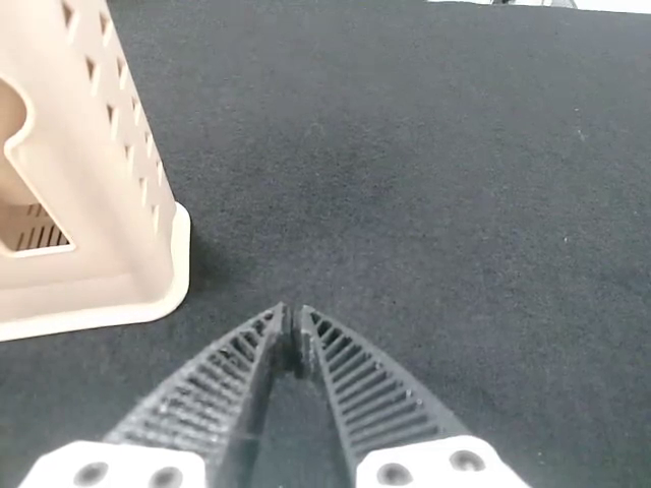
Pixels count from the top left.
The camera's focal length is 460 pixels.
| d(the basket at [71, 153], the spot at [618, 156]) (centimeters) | 27.8 |
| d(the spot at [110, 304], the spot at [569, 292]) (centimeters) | 20.2 |
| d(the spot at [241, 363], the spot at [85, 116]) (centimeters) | 7.6 |
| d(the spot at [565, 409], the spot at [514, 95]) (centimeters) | 20.0 |
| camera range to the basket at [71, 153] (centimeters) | 12.5 |
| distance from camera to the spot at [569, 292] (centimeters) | 21.2 |
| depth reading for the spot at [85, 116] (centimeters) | 12.2 |
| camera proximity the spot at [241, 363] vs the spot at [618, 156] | spot at [241, 363] |
